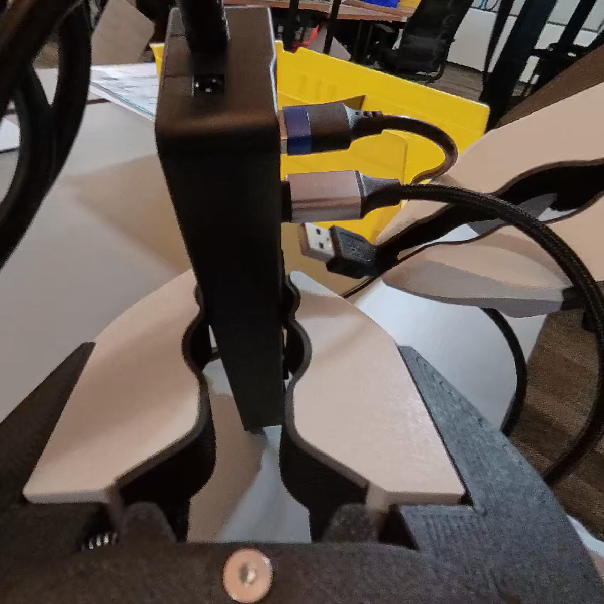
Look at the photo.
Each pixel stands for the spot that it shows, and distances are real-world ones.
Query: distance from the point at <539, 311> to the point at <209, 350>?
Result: Between the point at <539, 311> and the point at <209, 350>, the distance is 4.2 inches.
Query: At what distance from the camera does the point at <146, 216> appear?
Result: From the lens, the point at <146, 216> is about 13.4 inches away.
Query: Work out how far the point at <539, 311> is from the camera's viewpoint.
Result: The camera is separated from the point at <539, 311> by 5.6 inches.
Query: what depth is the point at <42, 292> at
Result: The point at <42, 292> has a depth from the camera of 9.7 inches.
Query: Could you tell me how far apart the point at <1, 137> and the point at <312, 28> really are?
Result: The vector from the point at <1, 137> to the point at <312, 28> has a length of 174.3 inches.
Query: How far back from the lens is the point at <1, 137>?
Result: From the look of it, the point at <1, 137> is 15.2 inches from the camera.
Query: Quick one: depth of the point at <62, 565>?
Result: The distance between the lens and the point at <62, 565> is 1.9 inches.
